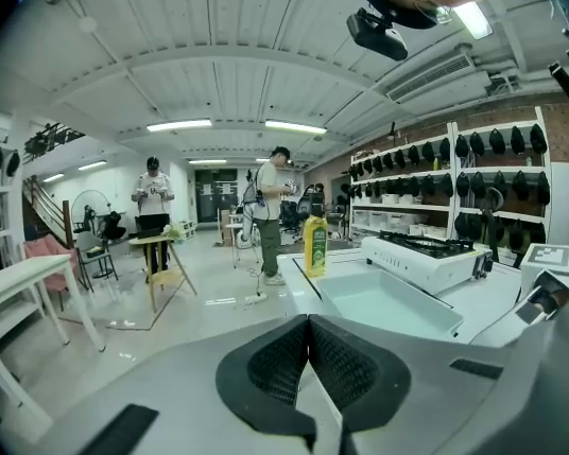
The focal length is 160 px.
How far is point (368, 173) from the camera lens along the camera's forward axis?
8.722 feet

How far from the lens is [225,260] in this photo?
9.792 feet

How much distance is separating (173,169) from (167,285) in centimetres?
397.5

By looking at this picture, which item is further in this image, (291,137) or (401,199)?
(291,137)

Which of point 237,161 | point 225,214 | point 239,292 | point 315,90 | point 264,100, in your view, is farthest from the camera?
point 237,161

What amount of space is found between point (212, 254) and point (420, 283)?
3655mm

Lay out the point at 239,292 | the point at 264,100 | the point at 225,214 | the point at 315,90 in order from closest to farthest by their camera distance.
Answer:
the point at 239,292
the point at 315,90
the point at 264,100
the point at 225,214

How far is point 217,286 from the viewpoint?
1.990 metres

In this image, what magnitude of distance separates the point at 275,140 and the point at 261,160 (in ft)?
3.212

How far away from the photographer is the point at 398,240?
1.246 feet

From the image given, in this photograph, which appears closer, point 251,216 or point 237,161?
point 251,216

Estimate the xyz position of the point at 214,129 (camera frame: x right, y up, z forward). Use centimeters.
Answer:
(-163.2, 224.2, 332.7)

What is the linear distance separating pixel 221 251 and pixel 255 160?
130.48 inches

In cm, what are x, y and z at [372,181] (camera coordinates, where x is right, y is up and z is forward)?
(153.5, 83.6, 255.8)

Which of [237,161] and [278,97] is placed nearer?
[278,97]

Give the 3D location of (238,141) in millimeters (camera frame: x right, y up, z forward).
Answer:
(-1399, 2542, 4467)

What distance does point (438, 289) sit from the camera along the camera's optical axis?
0.707ft

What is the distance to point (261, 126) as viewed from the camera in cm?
349.6

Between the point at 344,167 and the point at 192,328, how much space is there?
481.5 cm

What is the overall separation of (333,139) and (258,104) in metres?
2.166

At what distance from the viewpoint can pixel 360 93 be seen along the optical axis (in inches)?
82.99

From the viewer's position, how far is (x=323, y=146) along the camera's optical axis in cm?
474.5

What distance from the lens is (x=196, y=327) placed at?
4.062ft
